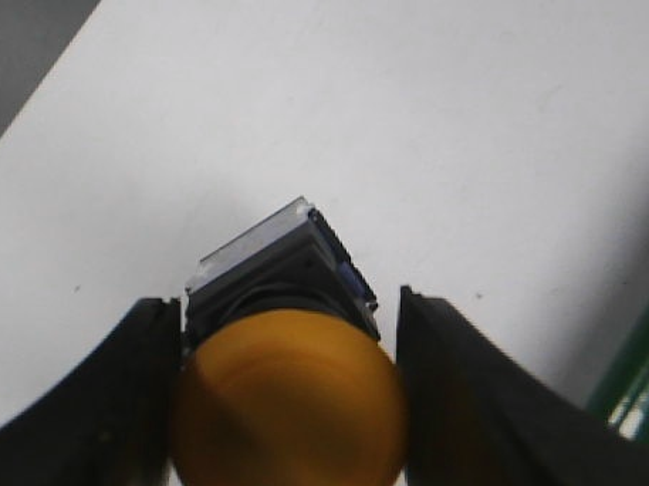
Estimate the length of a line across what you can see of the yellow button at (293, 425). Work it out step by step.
True size ≈ 3.6 cm
Edge pixels: (171, 425), (406, 425)
Apparent size = 406 − 171 = 235 px
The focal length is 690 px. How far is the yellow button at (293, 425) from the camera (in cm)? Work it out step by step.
Distance = focal length × true size / apparent size = 690 × 3.6 / 235 = 10.6 cm
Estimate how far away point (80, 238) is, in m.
0.291
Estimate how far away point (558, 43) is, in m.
0.300
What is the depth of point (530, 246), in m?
0.293
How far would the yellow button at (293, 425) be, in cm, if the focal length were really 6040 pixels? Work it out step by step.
Distance = focal length × true size / apparent size = 6040 × 3.6 / 235 = 92.5 cm
